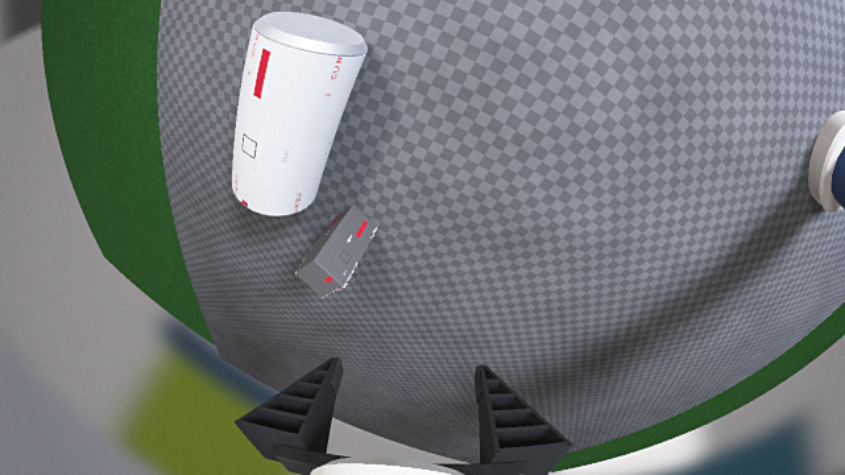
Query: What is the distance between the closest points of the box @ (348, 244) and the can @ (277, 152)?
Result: about 2.6 cm
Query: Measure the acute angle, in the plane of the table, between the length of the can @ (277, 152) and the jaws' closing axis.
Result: about 64 deg
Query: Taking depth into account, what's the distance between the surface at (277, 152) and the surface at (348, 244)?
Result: about 9.2 cm
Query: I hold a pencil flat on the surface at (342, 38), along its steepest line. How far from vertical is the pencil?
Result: about 0 deg
